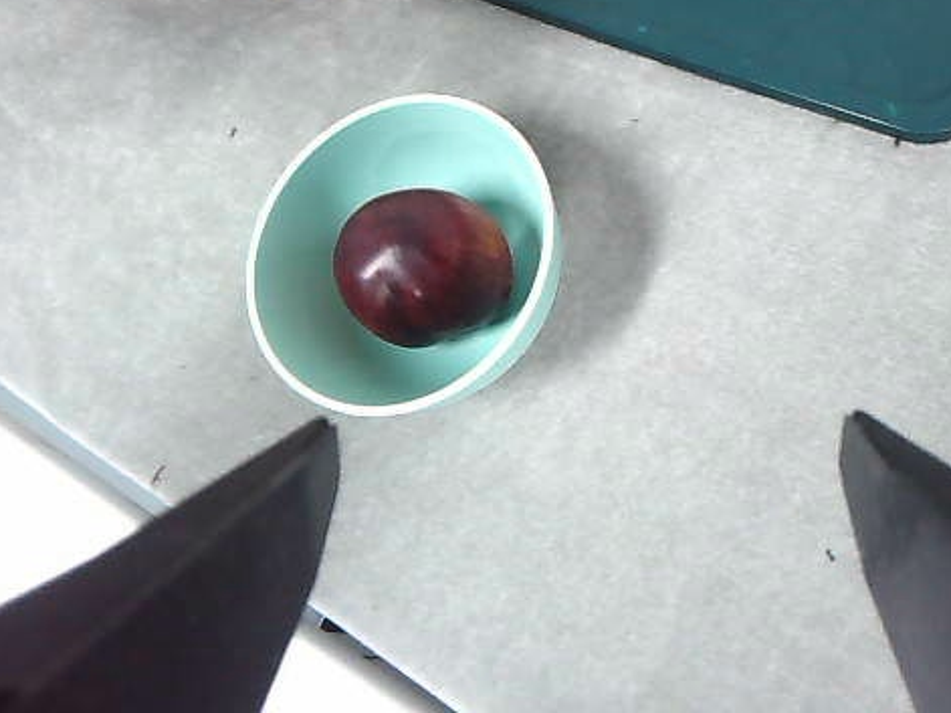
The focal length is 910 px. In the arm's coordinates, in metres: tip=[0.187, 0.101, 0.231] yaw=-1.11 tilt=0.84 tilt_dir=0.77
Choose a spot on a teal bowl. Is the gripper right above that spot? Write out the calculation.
Teal bowl: pixel (311, 253)
Where the gripper would land: (790, 558)
Gap right in the picture ~ -0.175 m
Gap up in the picture ~ 0.114 m
Picture right, in the arm's axes = (cos(yaw), sin(yaw)) = (cos(-1.11), sin(-1.11)) = (0.445, -0.896)
Picture up, in the arm's axes = (-sin(yaw), cos(yaw)) = (0.896, 0.445)
Move = gap right * picture right + gap up * picture up = -0.175 * (0.445, -0.896) + 0.114 * (0.896, 0.445) = (0.024, 0.208) m
Goal = tip + move = (0.187, 0.101) + (0.024, 0.208) = (0.211, 0.309) m
Distance to move = sqrt(0.024**2 + 0.208**2) = 0.209 m
Lined up (within 0.02 m)? 0.209 >= 0.02, so no
